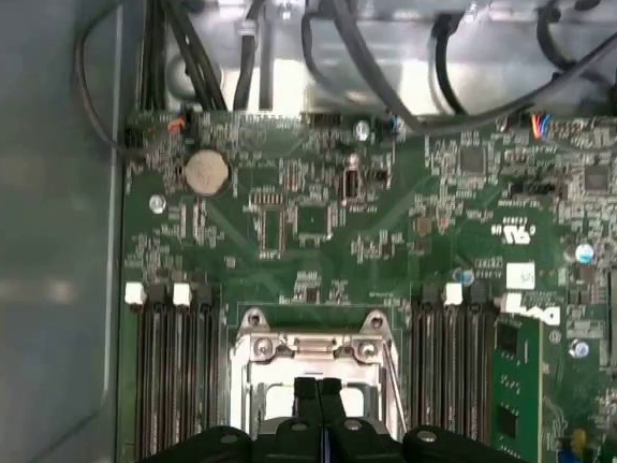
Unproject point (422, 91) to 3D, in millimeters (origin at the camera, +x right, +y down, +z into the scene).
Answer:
(57, -70, 215)

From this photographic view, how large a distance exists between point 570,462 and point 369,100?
0.188m

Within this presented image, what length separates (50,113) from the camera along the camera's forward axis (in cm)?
14.3

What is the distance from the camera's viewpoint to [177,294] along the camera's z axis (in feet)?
0.581

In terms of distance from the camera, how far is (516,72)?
217 millimetres

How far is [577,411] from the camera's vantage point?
0.196 metres

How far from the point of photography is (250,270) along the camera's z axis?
0.196 metres

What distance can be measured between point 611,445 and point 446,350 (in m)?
0.069

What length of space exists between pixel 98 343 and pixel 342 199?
125 millimetres

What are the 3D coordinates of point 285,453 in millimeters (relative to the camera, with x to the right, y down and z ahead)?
(-5, 50, 96)

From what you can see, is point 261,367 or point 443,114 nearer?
point 261,367

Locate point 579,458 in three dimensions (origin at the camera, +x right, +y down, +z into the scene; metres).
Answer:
(0.117, 0.098, 0.186)

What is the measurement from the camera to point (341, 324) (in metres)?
0.196

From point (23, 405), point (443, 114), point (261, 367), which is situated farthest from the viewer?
point (443, 114)

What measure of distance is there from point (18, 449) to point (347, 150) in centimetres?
16.7

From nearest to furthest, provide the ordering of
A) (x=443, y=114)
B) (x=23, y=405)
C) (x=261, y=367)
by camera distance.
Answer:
(x=23, y=405)
(x=261, y=367)
(x=443, y=114)

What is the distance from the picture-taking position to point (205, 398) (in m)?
0.191

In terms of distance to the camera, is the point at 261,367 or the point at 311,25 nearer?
the point at 261,367

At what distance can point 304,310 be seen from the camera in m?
0.196

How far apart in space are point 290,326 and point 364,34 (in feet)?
0.489

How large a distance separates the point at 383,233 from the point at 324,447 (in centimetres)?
10.6

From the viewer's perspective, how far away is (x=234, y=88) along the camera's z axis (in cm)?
21.6

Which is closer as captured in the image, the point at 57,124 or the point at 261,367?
the point at 57,124
